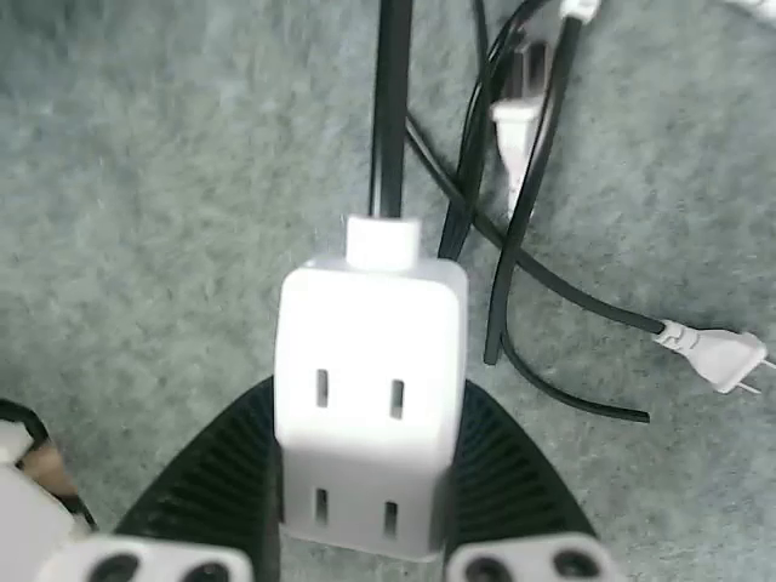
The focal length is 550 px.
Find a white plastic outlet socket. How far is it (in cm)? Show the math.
Position in the image: (370, 351)
Edges: (356, 549), (380, 220)
Apparent size = sqrt((380 - 356)^2 + (549 - 220)^2) = 330 px
True size: about 6.6 cm
Distance from the camera = focal length * true size / apparent size = 550 * 6.6 / 330 = 11.0 cm
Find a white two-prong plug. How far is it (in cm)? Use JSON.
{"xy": [715, 355], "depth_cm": 21.2}
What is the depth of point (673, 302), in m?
0.212
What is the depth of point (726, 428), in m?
0.239
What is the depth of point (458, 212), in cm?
19.1
